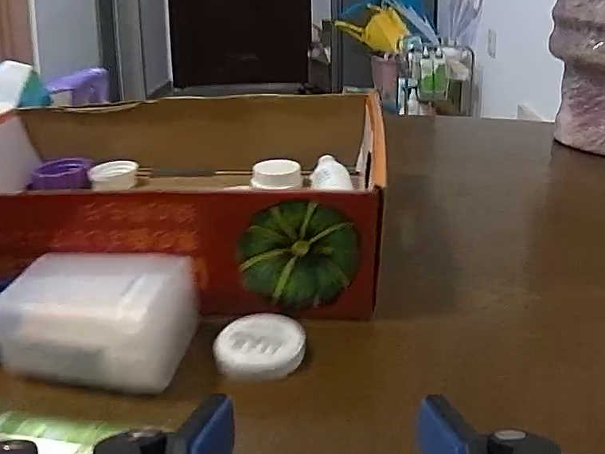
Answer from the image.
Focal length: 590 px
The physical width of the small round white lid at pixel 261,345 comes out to 4.1 cm.
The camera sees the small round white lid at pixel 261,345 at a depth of 26.6 cm.
